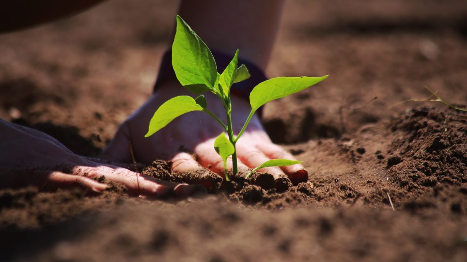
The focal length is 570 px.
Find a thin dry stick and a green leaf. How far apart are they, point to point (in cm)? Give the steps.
Thin dry stick: at (135, 166), depth ≈ 37.4 cm
Green leaf: at (279, 89), depth ≈ 34.2 cm
Gap in the image plane ≈ 10.4 cm
Depth gap = 37.4 - 34.2 = 3.2 cm
Straight-line distance = √(gap in the image plane² + depth gap²) = √(10.4² + 3.2²) = 10.9 cm
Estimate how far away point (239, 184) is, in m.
0.358
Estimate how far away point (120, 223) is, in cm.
29.2
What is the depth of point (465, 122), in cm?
40.1
